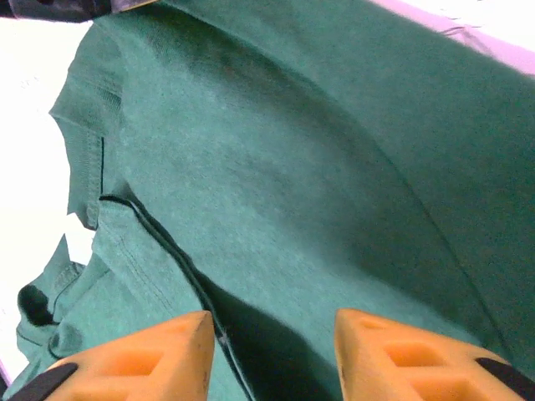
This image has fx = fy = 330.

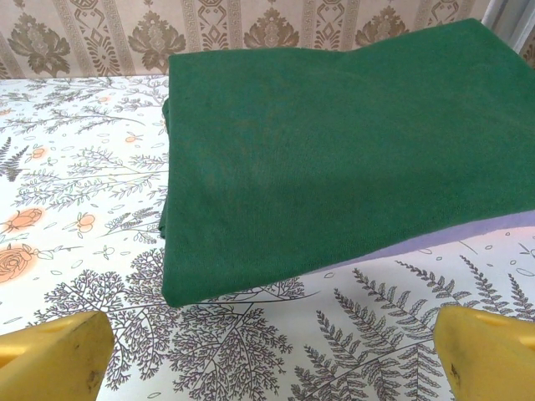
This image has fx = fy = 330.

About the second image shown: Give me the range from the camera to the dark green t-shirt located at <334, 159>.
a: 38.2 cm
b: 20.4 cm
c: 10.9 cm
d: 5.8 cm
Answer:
b
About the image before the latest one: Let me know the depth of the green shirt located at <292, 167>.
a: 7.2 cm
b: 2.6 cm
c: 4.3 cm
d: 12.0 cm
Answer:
d
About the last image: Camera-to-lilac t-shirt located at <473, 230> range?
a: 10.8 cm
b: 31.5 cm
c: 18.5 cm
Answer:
c
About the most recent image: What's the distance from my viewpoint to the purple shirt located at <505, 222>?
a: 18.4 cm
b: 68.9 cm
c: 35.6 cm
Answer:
a
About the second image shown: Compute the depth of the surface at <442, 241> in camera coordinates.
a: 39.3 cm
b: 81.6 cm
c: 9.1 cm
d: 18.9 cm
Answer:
d
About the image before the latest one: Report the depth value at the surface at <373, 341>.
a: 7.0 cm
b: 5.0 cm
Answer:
a
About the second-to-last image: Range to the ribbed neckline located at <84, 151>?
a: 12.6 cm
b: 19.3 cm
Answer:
b
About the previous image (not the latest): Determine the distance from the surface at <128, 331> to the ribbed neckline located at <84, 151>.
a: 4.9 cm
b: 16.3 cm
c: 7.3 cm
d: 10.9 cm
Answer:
d
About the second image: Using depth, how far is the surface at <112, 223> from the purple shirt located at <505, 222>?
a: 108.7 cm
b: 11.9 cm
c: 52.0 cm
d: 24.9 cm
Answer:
d
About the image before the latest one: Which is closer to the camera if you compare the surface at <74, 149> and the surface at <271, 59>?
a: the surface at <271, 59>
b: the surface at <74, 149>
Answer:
a
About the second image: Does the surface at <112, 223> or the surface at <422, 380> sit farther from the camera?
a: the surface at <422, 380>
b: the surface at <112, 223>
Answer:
b
